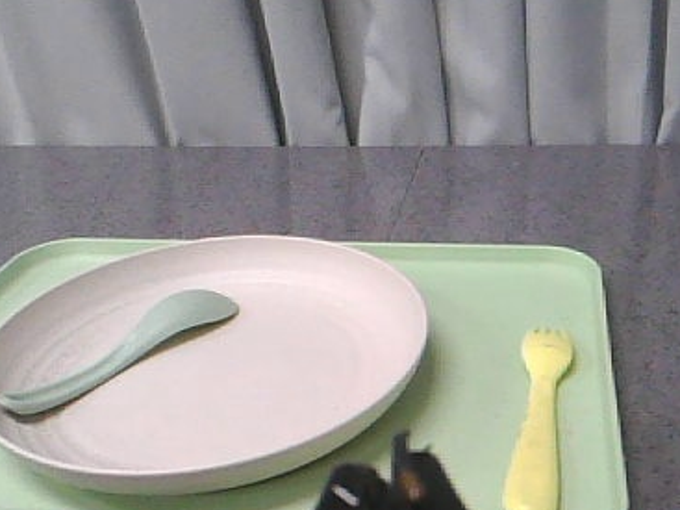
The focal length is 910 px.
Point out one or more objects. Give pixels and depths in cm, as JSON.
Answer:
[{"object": "dull grey-green spoon", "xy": [119, 349], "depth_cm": 49.3}, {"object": "pale-yellow fork", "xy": [541, 421], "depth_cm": 41.5}]

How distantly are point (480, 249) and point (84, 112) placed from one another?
0.450 meters

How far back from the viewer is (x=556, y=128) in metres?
0.773

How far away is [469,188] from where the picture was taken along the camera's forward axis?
695mm

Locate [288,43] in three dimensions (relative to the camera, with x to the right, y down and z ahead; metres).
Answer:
(-0.044, -0.179, 0.782)

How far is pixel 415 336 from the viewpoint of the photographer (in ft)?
1.483

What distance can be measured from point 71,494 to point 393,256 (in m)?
0.259

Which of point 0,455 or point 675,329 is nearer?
point 0,455

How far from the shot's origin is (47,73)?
2.777 ft

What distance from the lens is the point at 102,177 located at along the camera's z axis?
78.3 cm

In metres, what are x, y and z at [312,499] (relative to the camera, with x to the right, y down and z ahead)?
(-0.012, 0.104, 0.387)

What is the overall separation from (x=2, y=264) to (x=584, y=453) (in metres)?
0.422

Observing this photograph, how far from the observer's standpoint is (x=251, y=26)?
788 millimetres

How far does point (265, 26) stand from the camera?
79.3 centimetres

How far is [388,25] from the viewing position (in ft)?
2.493

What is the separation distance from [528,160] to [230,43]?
0.273m

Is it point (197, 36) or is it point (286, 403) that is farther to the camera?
point (197, 36)

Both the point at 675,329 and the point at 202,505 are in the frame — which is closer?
the point at 202,505
